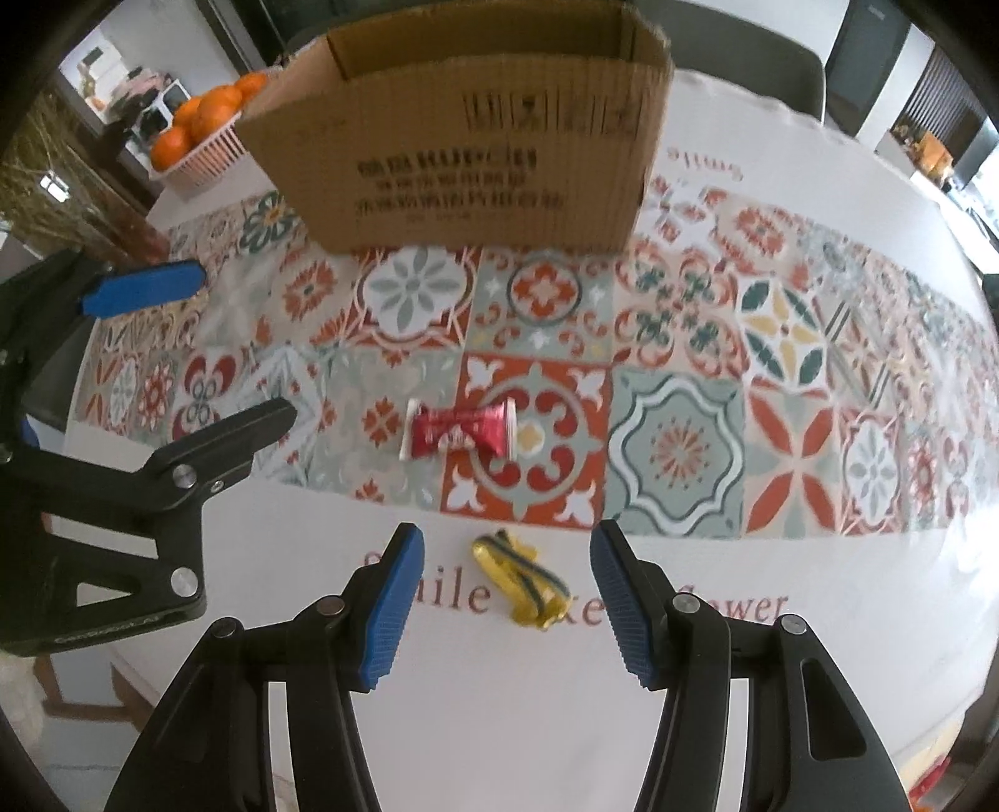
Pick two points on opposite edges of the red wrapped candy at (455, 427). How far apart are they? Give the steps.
Real size ≈ 6.3 cm
Endpoints: (405, 426), (516, 429)
Size in the image = √((516 − 405)² + (429 − 426)²) = 111 px
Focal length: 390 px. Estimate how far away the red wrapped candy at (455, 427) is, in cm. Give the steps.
Distance from the camera = focal length × real size / size in the image = 390 × 6.3 / 111 = 22.1 cm
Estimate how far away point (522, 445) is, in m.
0.222
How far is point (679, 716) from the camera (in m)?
0.046
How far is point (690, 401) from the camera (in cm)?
21.9
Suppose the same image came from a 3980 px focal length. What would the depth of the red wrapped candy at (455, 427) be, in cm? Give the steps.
Distance from the camera = focal length × real size / size in the image = 3980 × 6.3 / 111 = 225.9 cm
